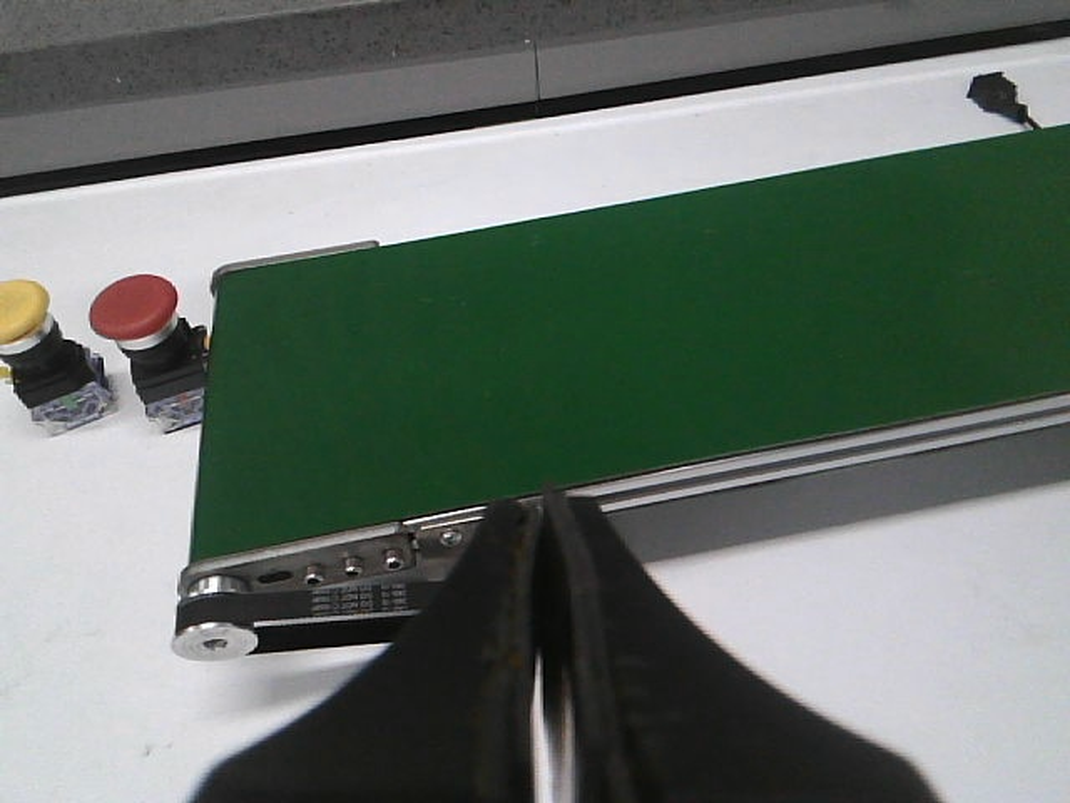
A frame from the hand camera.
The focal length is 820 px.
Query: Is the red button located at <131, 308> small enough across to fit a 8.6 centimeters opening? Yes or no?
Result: Yes
